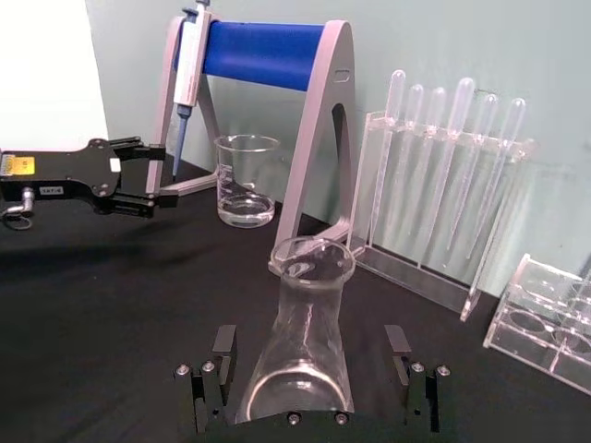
* **the spot at pixel (x=542, y=77) depth from viewpoint:** 33.2 cm.
* **the spot at pixel (x=561, y=103) depth value:** 32.8 cm.
* **camera range to the spot at pixel (x=186, y=266):** 43.5 cm.
* **the spot at pixel (x=403, y=370) z distance from camera:** 14.1 cm.
* **line length the spot at pixel (x=84, y=362) to the spot at pixel (x=301, y=57):** 35.9 cm.
* **est. distance the spot at pixel (x=223, y=98) to the spot at pixel (x=403, y=370):** 60.2 cm.
* **depth to the spot at pixel (x=84, y=362):** 30.3 cm.
* **the spot at pixel (x=561, y=103) → the spot at pixel (x=186, y=266) length:** 42.0 cm.
